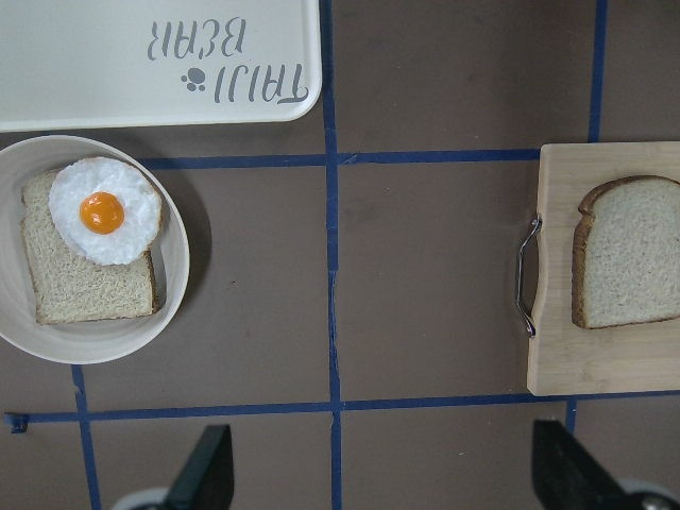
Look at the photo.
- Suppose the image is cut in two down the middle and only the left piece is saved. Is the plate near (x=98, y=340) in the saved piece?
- Yes
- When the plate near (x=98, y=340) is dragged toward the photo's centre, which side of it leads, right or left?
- Right
